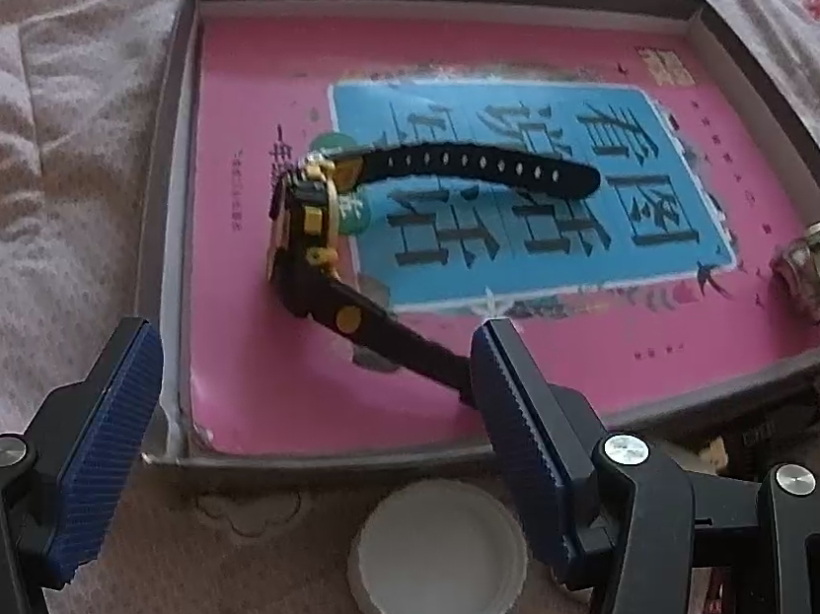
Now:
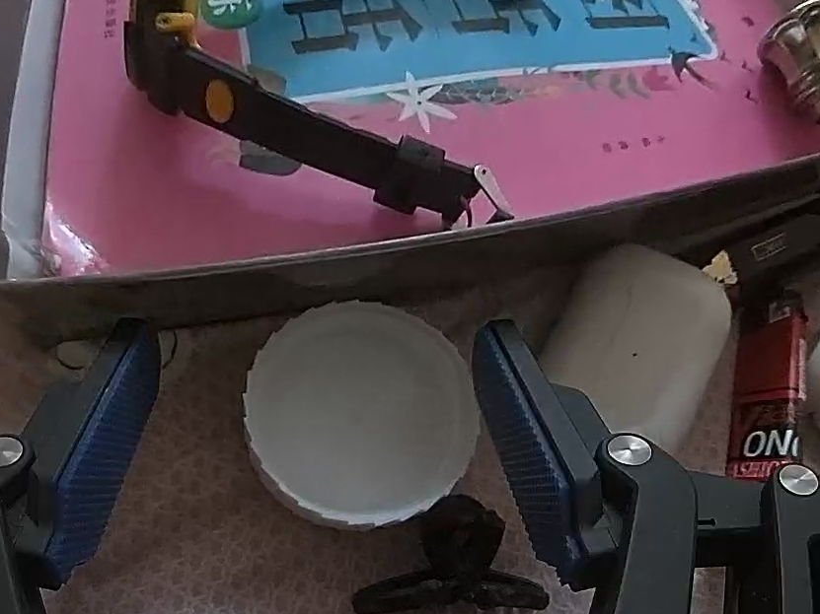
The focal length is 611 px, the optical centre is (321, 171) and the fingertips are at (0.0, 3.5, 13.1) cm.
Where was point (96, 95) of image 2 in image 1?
[230, 285]
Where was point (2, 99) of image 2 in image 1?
[156, 288]
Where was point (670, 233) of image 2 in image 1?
[678, 422]
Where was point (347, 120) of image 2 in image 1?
[440, 333]
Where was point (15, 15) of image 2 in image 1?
[161, 205]
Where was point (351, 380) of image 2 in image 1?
[433, 538]
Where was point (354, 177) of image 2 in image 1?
[444, 381]
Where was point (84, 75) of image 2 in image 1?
[217, 263]
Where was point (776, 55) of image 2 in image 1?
[784, 270]
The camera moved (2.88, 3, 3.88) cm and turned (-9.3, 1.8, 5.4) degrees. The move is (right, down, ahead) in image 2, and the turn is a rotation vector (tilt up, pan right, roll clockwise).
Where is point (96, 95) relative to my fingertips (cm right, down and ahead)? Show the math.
In image 1: (230, 285)
Lens distortion: too large to triangulate
Estimated depth ≈ 16.4 cm
Right of the camera ≈ -6.4 cm
Down from the camera ≈ -2.2 cm
Offset = (right, down, depth) - fingertips = (-6.4, -2.2, 16.4) - (0.0, 3.5, 13.1) = (-6.4, -5.7, 3.3) cm
Between the fingers? no
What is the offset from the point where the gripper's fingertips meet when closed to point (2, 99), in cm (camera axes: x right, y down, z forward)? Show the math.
In image 1: (156, 288)
Lens distortion: too large to triangulate
Estimated depth ≈ 14.2 cm
Right of the camera ≈ -8.3 cm
Down from the camera ≈ -1.9 cm
Offset = (right, down, depth) - fingertips = (-8.3, -1.9, 14.2) - (0.0, 3.5, 13.1) = (-8.3, -5.4, 1.1) cm
Between the fingers? no
